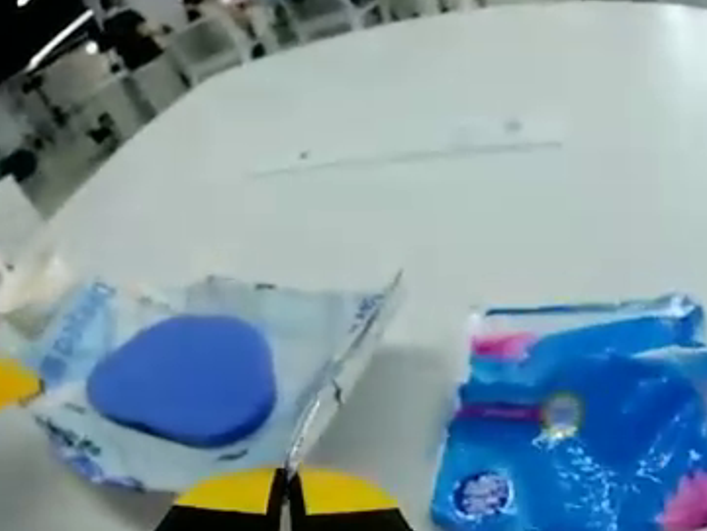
Operator: Work out how much farther the spot at pixel <296, 116> lies from the camera than the spot at pixel <486, 216> does. I need it in millimeters.
Robot: 240
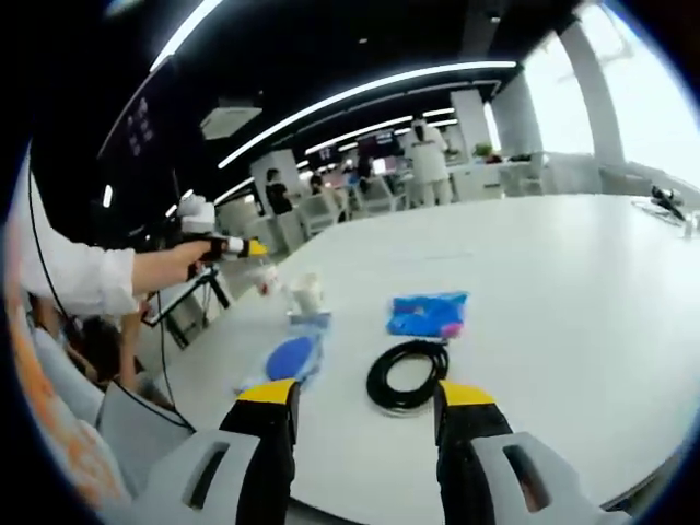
Operator: Work out how much farther the spot at pixel <529, 190> lies from the camera than the blue packet seen at <427, 314> does. I need it in millimeters.
Robot: 1968
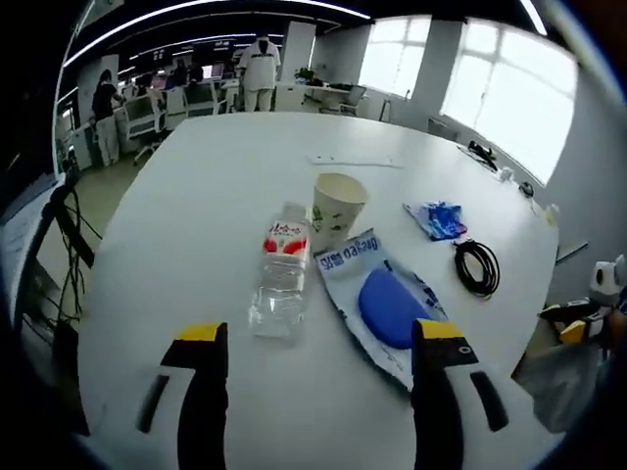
Operator: Work out how much farther the thin white sheet seen at <351, 159> lies from the camera than the small blue packet seen at <437, 219> does. I need it in millimeters.
Robot: 161
